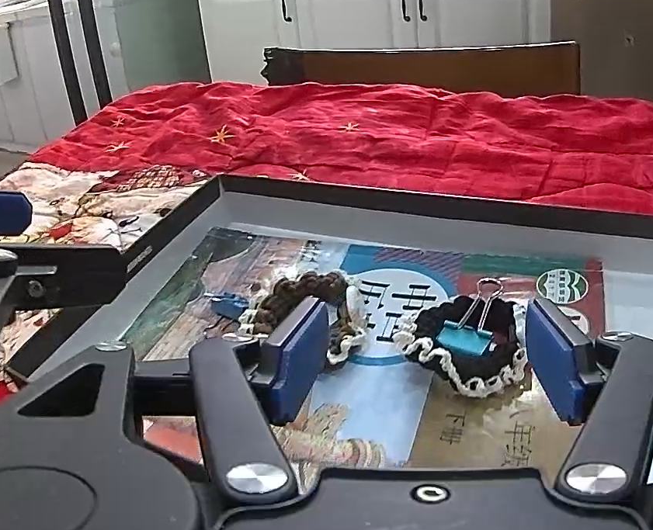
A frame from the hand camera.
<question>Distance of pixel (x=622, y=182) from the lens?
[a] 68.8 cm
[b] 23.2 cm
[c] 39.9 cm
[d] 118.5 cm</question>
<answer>[c] 39.9 cm</answer>
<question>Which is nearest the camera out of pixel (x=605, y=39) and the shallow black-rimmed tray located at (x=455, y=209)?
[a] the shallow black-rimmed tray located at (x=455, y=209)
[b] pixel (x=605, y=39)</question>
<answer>[a] the shallow black-rimmed tray located at (x=455, y=209)</answer>
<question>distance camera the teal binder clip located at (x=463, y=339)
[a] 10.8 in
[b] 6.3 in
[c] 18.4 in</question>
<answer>[a] 10.8 in</answer>
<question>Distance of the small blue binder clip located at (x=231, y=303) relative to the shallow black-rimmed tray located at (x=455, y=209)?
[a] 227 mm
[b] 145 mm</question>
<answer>[b] 145 mm</answer>
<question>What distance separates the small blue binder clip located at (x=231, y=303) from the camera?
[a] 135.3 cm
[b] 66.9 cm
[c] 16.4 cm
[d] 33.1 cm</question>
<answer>[d] 33.1 cm</answer>
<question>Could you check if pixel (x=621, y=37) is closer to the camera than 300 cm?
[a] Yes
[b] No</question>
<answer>[a] Yes</answer>
